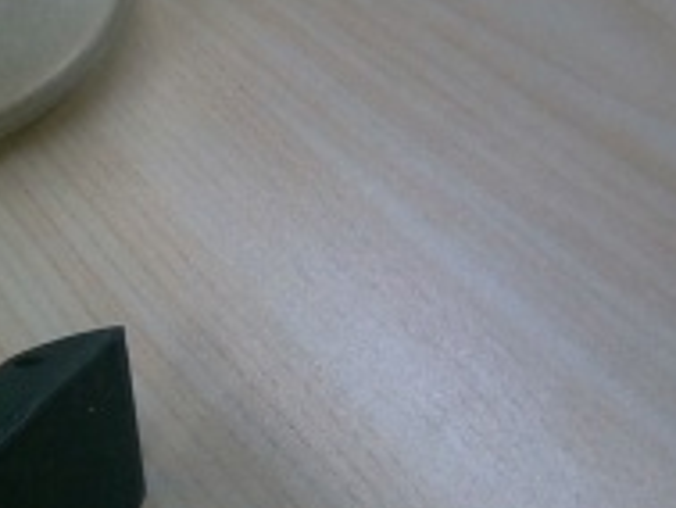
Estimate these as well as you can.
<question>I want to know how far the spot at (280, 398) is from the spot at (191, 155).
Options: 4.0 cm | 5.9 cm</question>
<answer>5.9 cm</answer>
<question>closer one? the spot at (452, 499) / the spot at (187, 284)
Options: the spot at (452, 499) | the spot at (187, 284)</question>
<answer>the spot at (452, 499)</answer>
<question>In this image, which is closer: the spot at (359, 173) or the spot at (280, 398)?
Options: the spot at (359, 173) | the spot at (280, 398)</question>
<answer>the spot at (280, 398)</answer>
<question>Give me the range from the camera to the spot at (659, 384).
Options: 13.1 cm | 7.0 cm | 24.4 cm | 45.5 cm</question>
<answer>13.1 cm</answer>
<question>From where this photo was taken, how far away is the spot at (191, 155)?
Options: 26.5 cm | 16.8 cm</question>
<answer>16.8 cm</answer>
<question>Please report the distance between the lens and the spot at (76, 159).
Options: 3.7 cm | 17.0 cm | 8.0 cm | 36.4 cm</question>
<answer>17.0 cm</answer>
